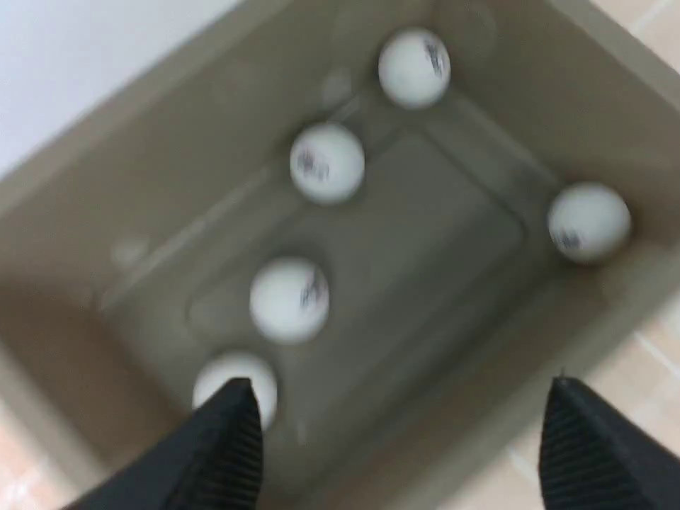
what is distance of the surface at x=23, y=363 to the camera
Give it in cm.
26.6
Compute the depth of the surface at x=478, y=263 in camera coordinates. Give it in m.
0.350
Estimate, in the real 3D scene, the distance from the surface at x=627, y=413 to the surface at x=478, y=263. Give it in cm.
10.9
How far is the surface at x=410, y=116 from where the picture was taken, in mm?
376
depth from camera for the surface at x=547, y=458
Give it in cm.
11.0
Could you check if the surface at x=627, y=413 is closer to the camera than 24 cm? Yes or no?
No.
